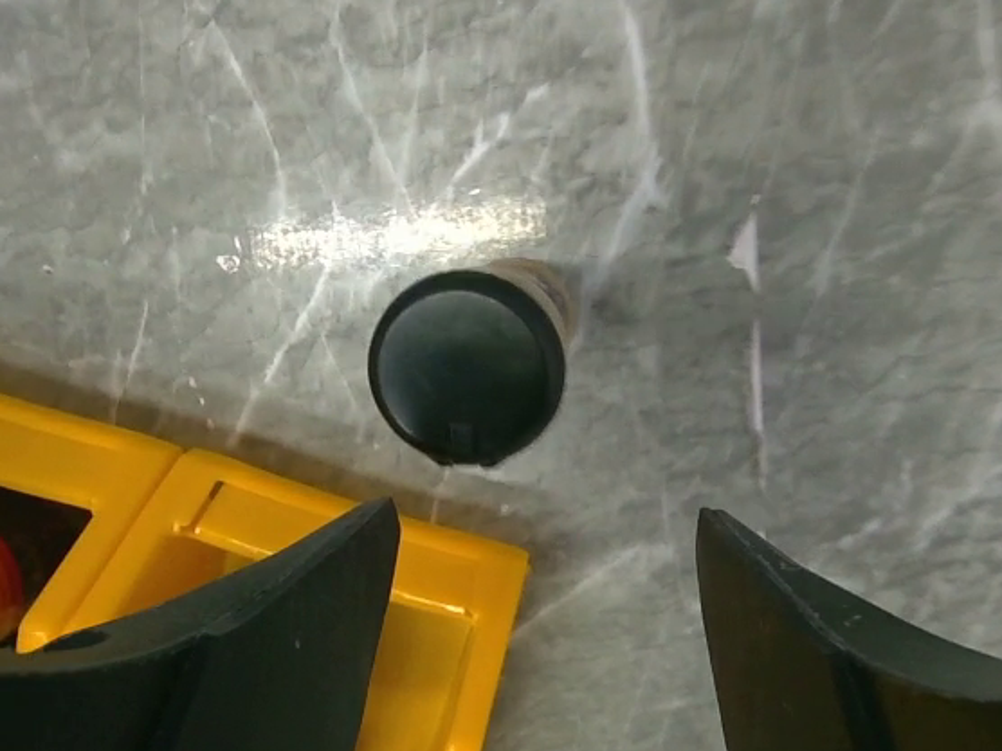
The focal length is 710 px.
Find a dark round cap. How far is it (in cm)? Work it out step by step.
Position in the image: (465, 355)
Edges: (396, 298), (535, 437)
Span in pixels = √((535 - 396)² + (437 - 298)²) = 197 px
True span ≈ 4.0 cm
Depth = focal length × true span / span in pixels = 710 × 4.0 / 197 = 14.4 cm
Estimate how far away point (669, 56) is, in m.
0.22
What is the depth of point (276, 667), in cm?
9.0
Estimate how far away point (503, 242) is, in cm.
23.8
